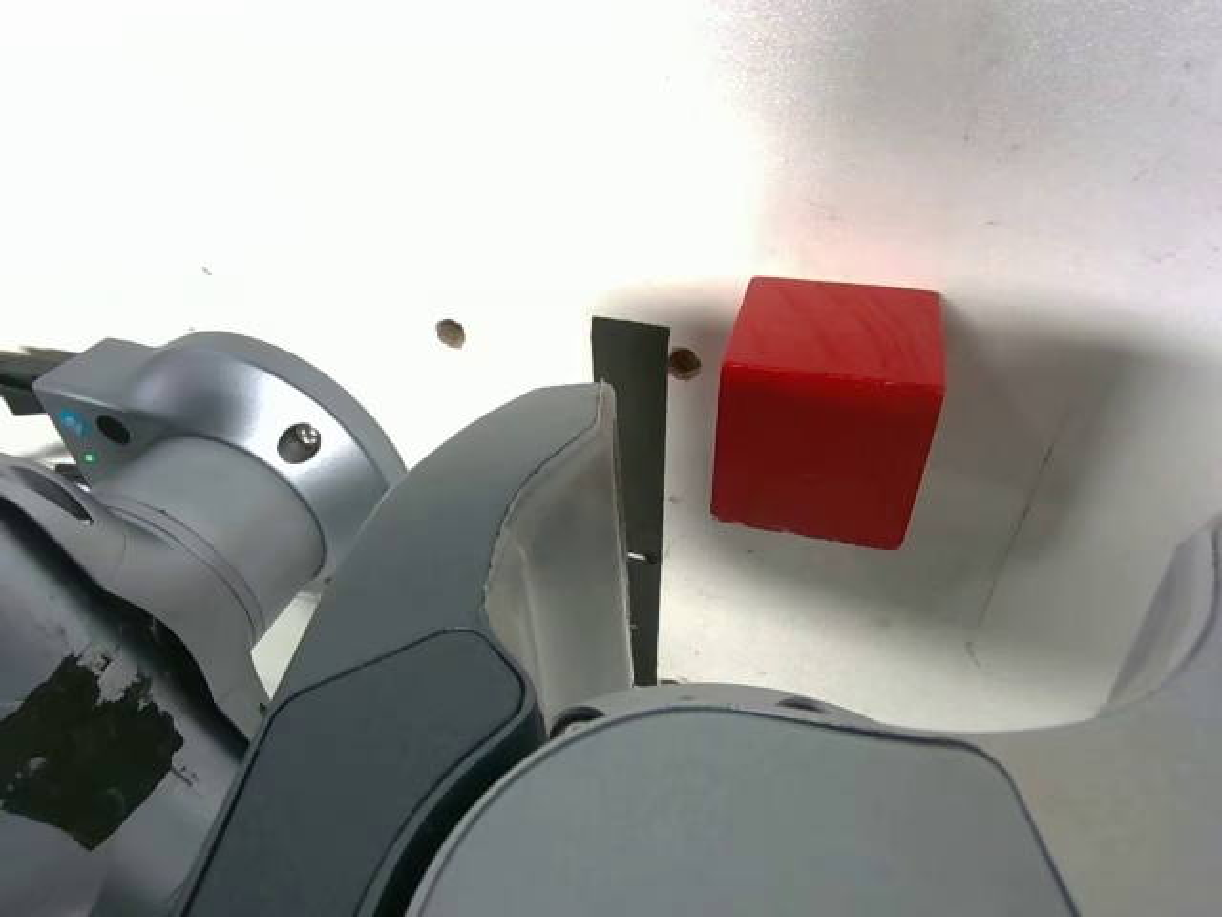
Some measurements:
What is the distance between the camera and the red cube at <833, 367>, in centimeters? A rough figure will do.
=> Depth: 14cm.
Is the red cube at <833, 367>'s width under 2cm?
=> no
